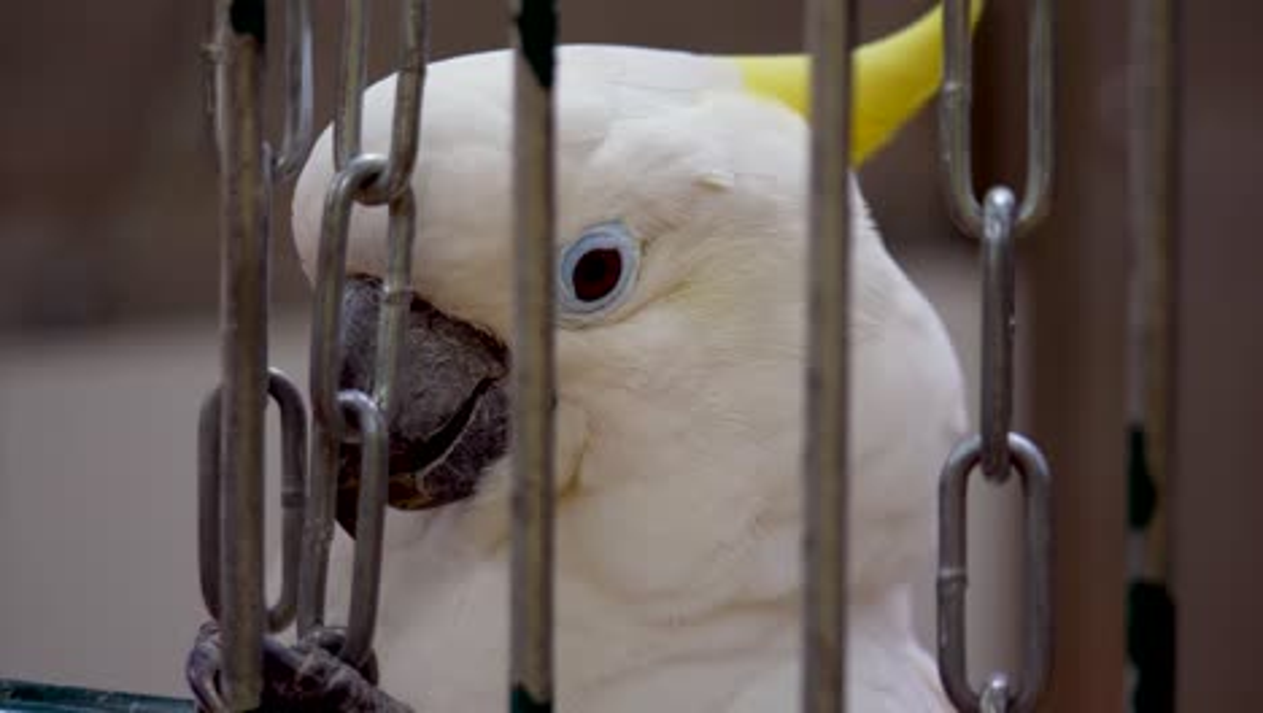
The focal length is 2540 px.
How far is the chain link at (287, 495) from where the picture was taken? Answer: 39.3 cm.
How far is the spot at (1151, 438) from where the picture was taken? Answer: 33.1 cm.
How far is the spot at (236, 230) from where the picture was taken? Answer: 35.3 cm.
